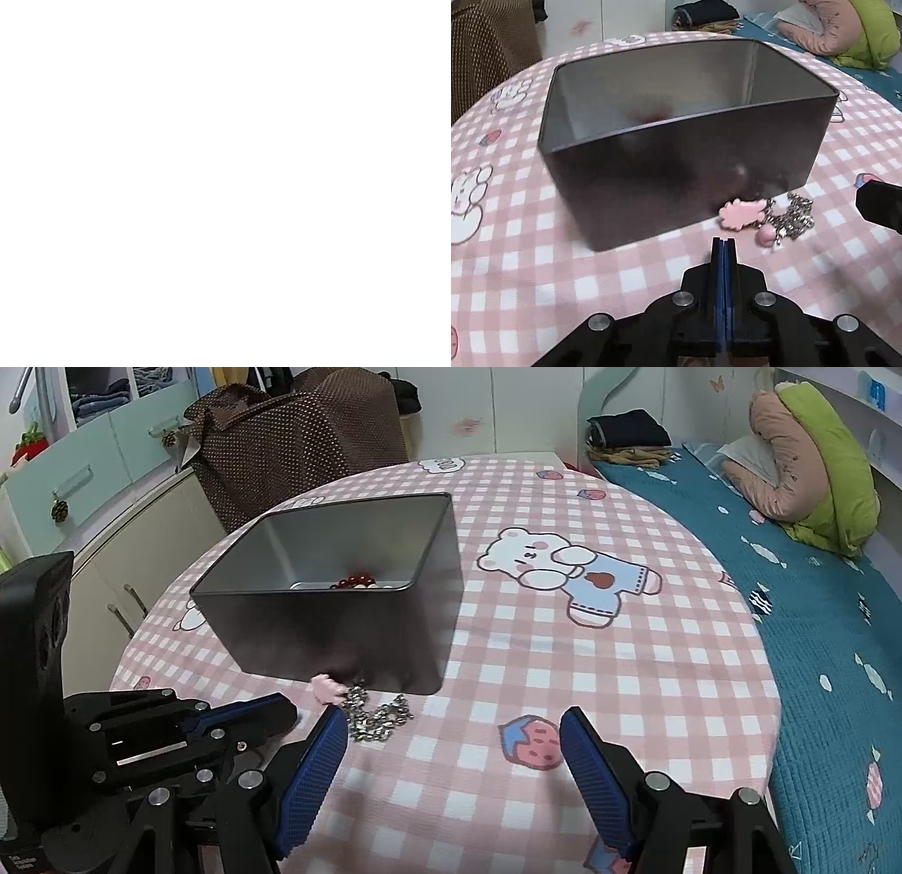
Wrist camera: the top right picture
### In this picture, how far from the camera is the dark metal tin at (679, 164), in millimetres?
~111 millimetres

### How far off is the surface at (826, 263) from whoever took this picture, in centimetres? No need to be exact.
~12 centimetres

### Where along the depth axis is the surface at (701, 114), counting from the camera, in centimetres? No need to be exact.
~10 centimetres

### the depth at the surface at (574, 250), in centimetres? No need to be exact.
~14 centimetres

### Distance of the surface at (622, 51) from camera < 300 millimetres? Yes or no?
yes

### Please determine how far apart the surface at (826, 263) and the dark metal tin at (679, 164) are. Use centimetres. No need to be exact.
~9 centimetres

